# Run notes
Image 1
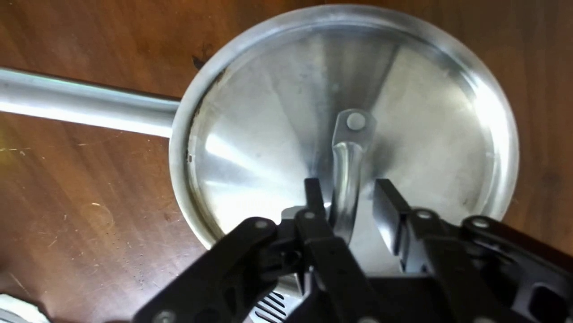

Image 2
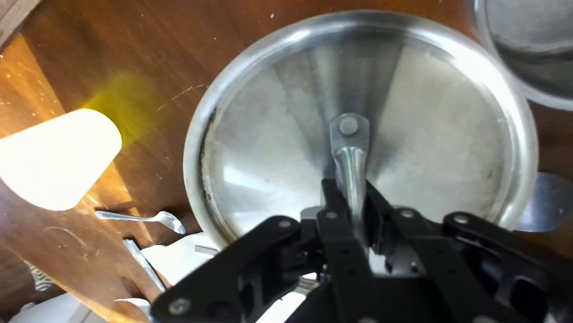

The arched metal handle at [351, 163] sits 0.161 m from the camera.
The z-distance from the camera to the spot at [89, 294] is 0.548 m.
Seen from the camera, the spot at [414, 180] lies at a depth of 0.181 m.
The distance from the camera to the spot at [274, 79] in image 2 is 0.164 m.
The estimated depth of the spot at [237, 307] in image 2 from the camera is 0.084 m.
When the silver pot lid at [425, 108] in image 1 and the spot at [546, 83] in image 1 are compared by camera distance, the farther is the spot at [546, 83] in image 1.
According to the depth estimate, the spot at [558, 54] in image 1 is 0.234 m from the camera.
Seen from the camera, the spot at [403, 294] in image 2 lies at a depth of 0.088 m.
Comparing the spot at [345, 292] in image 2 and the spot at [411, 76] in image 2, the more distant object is the spot at [411, 76] in image 2.
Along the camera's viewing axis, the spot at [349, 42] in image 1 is 0.155 m out.
